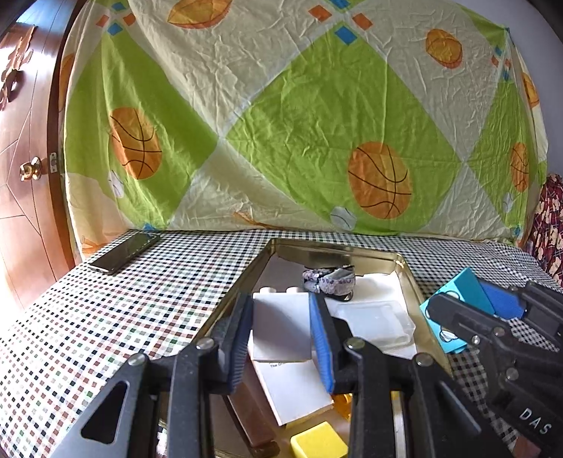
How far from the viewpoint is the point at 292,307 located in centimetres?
11.4

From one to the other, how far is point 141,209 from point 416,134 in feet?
2.002

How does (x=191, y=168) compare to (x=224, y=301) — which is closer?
(x=224, y=301)

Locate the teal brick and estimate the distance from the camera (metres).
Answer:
(469, 289), 0.097 metres

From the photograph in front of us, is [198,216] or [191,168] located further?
[198,216]

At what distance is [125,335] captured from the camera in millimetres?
190

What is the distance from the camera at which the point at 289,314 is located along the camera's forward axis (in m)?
0.113

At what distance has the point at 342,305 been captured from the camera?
0.241 metres

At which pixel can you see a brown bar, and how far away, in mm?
[253, 417], 106 mm

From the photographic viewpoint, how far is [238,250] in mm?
407

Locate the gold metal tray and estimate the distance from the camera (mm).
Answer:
(407, 271), 258 mm

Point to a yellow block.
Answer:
(317,446)

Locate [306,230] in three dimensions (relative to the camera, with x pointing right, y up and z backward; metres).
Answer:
(0.056, -0.002, -0.502)

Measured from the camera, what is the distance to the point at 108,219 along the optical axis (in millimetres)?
459

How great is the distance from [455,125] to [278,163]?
43.2 cm

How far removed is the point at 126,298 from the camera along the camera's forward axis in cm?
24.8

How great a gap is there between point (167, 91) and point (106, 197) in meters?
0.287

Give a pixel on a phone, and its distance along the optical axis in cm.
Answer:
(126, 252), 36.1 cm

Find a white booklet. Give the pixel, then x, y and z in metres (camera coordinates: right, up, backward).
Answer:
(295, 391), at (0.009, -0.107, -0.124)

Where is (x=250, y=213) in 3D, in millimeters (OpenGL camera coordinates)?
(-65, 32, -477)

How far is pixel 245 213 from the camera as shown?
0.475 m

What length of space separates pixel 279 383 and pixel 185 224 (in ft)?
1.309

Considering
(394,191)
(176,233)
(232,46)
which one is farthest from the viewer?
(176,233)
